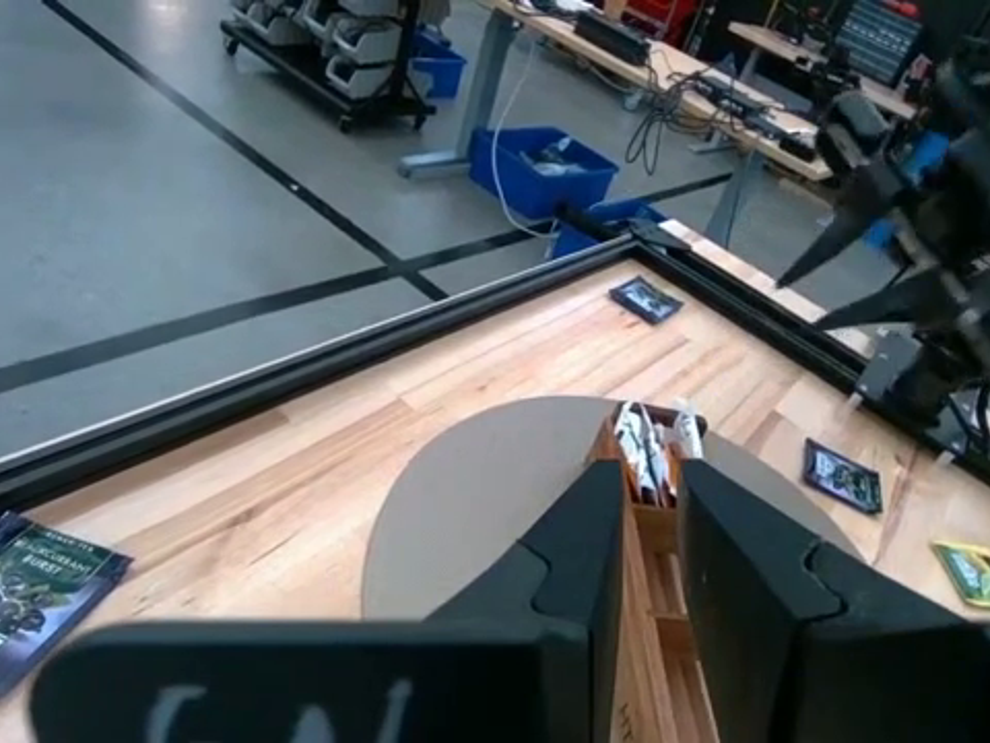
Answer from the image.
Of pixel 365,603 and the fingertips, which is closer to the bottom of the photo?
Pixel 365,603.
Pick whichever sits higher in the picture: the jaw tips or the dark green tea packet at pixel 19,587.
The jaw tips.
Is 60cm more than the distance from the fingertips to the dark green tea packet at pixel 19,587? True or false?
True.
